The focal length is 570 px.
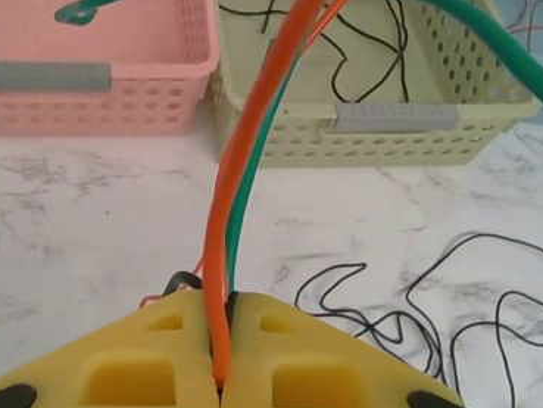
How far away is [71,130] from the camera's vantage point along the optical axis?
0.374 m

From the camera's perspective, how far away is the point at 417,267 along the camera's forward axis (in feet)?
1.317

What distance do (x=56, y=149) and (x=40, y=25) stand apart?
11.4cm

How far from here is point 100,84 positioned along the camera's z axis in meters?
0.316

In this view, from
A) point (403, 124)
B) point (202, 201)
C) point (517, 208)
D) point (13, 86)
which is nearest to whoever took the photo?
point (13, 86)

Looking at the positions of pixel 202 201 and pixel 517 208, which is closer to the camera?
pixel 202 201

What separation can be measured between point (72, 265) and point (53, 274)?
0.012 meters

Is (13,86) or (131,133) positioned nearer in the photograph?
(13,86)

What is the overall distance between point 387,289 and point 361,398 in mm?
327

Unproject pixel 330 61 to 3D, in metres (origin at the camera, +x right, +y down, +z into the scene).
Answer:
(0.048, -0.118, 0.473)

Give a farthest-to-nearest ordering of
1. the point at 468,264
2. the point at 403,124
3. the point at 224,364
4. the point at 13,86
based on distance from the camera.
1. the point at 468,264
2. the point at 403,124
3. the point at 13,86
4. the point at 224,364

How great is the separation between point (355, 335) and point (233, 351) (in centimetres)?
30.4

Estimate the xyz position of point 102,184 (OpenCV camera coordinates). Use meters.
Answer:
(-0.113, -0.013, 0.373)

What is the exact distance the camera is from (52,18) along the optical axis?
426 millimetres

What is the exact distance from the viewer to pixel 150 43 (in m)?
0.436

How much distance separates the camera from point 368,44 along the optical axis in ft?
1.614

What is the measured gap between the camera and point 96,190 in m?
0.370

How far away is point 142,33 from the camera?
1.440 ft

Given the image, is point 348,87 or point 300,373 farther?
point 348,87

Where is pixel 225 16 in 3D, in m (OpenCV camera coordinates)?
(-0.038, -0.157, 0.470)

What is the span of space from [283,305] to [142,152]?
12.62 inches

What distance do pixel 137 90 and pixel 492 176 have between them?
0.922 feet

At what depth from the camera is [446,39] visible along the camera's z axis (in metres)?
0.470
